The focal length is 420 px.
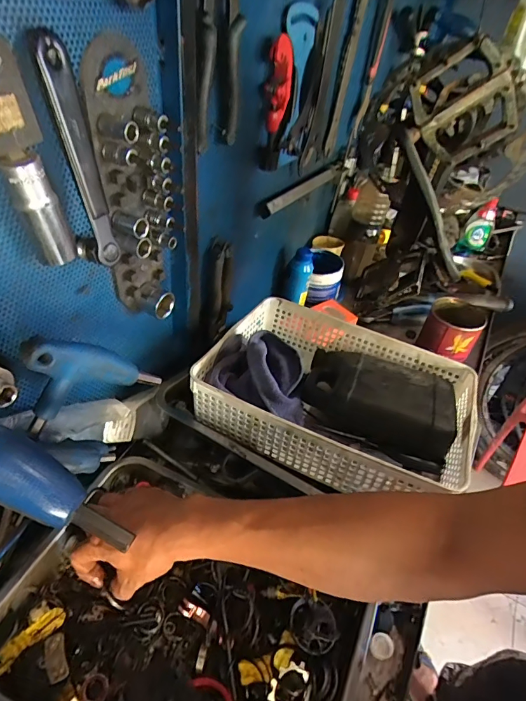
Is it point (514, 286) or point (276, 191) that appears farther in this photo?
point (514, 286)

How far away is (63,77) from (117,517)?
1.254 ft

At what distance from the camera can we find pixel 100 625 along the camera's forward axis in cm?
42.6

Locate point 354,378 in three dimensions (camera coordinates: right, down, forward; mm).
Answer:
(119, 37, 544)

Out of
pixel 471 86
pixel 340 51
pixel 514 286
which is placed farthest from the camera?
pixel 514 286

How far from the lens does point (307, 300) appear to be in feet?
2.903

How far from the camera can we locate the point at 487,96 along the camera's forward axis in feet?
1.421

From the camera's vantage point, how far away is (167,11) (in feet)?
1.162

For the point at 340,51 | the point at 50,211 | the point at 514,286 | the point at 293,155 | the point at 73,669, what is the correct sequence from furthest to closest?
the point at 514,286, the point at 340,51, the point at 293,155, the point at 73,669, the point at 50,211

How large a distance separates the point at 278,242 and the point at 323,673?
0.628 meters

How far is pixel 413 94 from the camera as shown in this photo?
448mm

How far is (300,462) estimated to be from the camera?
487mm

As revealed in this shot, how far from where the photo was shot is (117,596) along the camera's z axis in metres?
0.422

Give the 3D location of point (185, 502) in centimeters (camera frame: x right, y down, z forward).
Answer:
(-7.6, 14.9, 40.6)

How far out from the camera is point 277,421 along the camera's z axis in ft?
1.498

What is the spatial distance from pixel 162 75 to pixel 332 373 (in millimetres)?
394

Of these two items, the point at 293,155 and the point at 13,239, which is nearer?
the point at 13,239

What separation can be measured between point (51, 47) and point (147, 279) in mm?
235

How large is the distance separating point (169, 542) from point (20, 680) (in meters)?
0.197

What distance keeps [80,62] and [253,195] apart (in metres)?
0.355

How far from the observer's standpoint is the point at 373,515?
1.123 ft

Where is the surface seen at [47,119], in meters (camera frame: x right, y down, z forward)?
(-0.155, -0.167, 0.300)

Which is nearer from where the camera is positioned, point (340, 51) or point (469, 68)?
point (469, 68)
